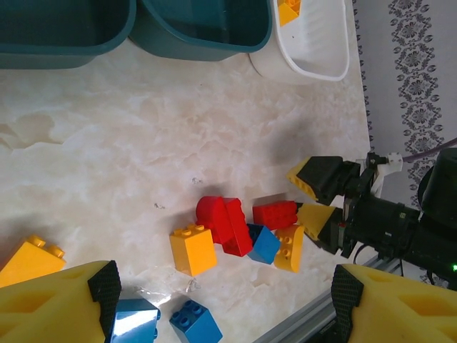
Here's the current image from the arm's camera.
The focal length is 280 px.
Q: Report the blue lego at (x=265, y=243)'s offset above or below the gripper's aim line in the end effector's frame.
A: Down by 5.9 inches.
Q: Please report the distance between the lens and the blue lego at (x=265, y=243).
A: 13.2 inches.
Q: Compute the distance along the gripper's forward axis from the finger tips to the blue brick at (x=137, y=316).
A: 3.5 inches.
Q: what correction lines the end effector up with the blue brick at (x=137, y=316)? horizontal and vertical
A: Left by 2.9 inches / down by 5.4 inches.
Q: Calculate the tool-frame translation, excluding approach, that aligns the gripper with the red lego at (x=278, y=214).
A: Right by 2.7 inches / down by 5.4 inches.
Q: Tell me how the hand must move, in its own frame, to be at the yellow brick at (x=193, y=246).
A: Left by 1.2 inches / down by 4.4 inches / forward by 5.7 inches.
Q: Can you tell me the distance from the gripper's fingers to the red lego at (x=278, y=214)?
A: 11.1 inches.
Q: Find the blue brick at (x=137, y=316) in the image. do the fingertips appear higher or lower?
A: Higher.
